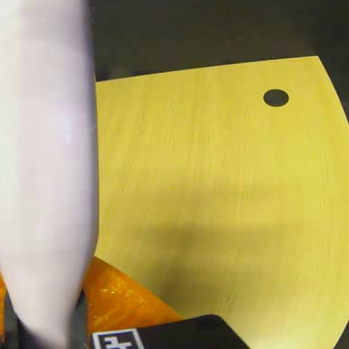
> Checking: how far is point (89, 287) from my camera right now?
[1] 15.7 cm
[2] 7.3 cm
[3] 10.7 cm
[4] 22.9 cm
[3]
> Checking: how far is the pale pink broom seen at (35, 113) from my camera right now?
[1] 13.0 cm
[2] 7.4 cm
[2]
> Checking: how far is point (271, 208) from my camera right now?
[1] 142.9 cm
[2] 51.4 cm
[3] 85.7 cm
[2]
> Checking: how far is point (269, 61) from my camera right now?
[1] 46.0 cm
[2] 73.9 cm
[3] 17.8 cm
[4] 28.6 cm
[2]
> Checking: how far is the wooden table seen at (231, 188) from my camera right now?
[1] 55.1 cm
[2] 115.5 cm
[1]
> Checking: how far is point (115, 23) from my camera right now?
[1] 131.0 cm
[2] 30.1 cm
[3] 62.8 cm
[3]
